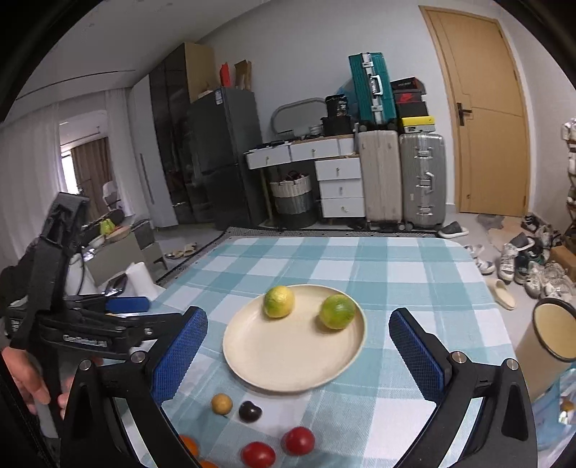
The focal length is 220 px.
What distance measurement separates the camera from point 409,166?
1452 mm

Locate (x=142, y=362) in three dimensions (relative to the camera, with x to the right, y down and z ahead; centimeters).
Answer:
(-6.0, 4.3, 6.1)

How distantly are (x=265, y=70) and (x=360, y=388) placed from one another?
8.775ft

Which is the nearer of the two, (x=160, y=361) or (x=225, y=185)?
(x=160, y=361)

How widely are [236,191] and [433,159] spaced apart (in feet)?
5.87

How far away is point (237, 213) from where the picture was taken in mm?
2202

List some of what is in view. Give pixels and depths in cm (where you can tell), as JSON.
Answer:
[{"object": "cream plate", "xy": [284, 360], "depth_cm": 27.5}, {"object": "cream enamel pot", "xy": [551, 331]}, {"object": "tomatoes", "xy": [298, 440]}]

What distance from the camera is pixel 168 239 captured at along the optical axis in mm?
2538

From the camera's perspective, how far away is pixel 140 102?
80.80 inches

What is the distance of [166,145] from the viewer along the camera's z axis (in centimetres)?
226.8

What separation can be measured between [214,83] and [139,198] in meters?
2.09

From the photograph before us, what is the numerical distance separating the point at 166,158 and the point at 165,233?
109.4cm

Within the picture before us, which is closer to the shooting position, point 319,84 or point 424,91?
point 424,91

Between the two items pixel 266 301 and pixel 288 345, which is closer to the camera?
pixel 288 345

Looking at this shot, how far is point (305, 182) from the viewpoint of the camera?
1.91m

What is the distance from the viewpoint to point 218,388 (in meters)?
0.24

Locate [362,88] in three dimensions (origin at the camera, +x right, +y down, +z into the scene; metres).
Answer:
(0.496, -1.248, 1.330)

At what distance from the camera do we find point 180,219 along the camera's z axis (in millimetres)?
2773
